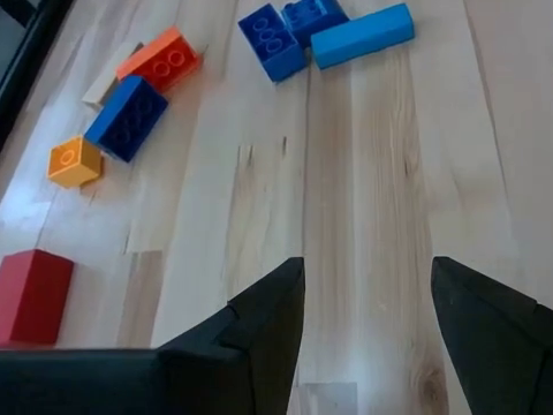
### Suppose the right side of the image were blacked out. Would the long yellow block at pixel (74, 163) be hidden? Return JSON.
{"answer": "no"}

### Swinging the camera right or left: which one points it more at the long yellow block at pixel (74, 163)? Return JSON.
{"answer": "left"}

